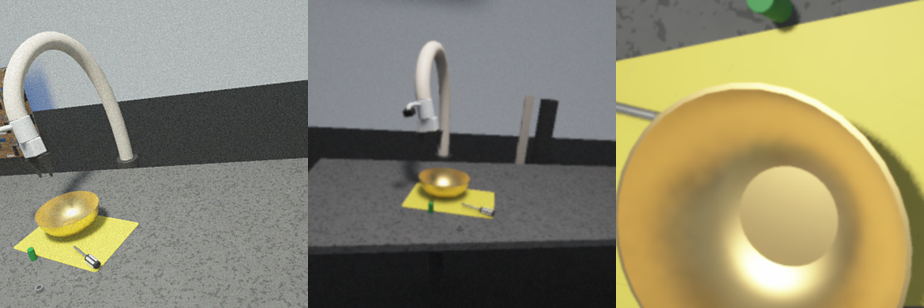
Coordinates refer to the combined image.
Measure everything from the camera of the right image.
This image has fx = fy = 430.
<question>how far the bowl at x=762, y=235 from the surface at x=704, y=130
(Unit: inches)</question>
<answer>3.7 inches</answer>
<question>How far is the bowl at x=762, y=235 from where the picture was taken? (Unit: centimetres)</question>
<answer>33.3 centimetres</answer>
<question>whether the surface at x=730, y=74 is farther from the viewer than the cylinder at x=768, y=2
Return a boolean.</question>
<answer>true</answer>
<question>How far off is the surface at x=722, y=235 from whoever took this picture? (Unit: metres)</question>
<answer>0.341 metres</answer>
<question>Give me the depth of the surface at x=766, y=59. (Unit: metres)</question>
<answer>0.320 metres</answer>
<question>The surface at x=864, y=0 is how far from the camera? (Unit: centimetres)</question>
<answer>29.1 centimetres</answer>
